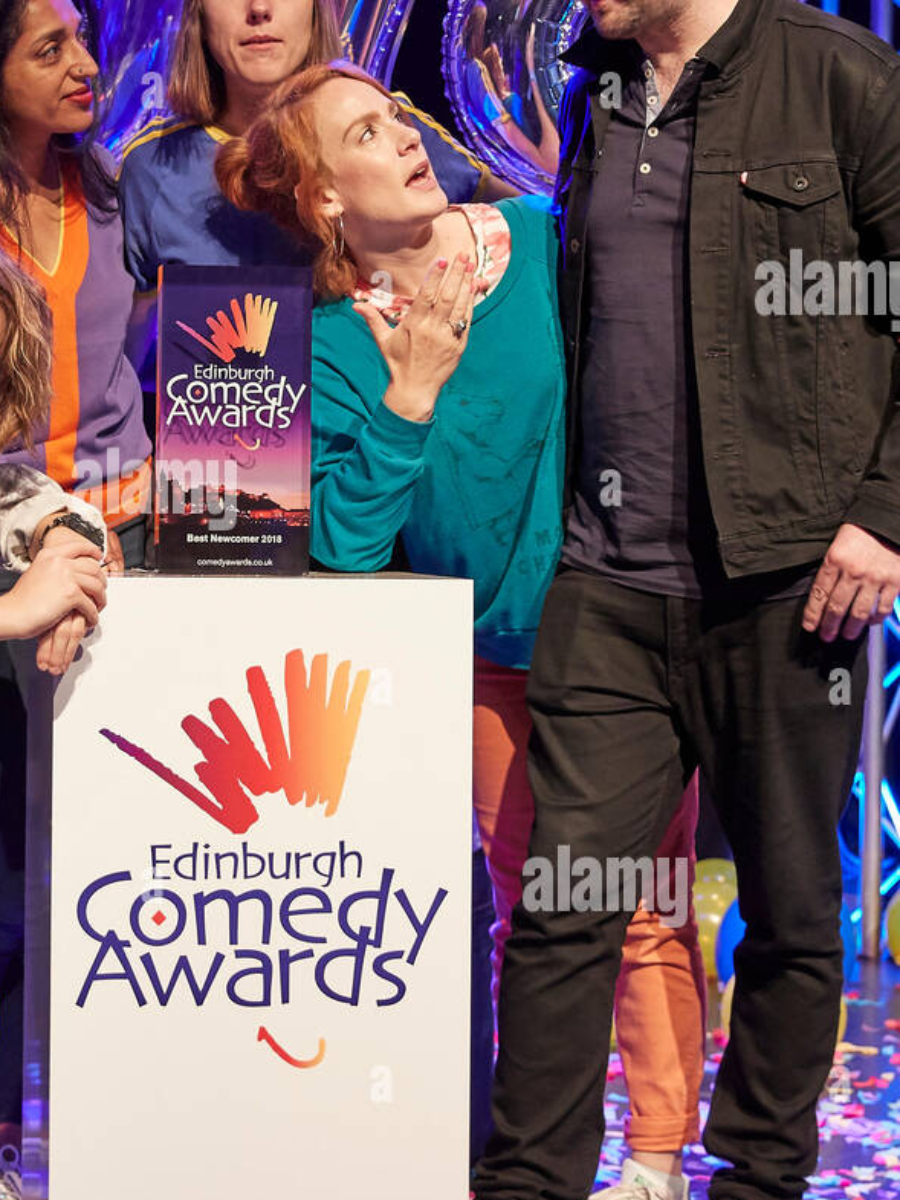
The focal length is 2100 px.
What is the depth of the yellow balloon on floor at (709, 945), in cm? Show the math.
Edge pixels: (716, 910), (715, 980)
Physical size: about 13.5 cm
Size in pixels = sqrt((716 - 715)^2 + (980 - 910)^2) = 70 px
Distance = focal length * physical size / size in pixels = 2100 * 13.5 / 70 = 405.0 cm
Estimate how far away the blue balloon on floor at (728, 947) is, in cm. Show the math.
Edge pixels: (738, 902), (718, 981)
Physical size: about 15.6 cm
Size in pixels = sqrt((738 - 718)^2 + (981 - 902)^2) = 81 px
Distance = focal length * physical size / size in pixels = 2100 * 15.6 / 81 = 404.4 cm
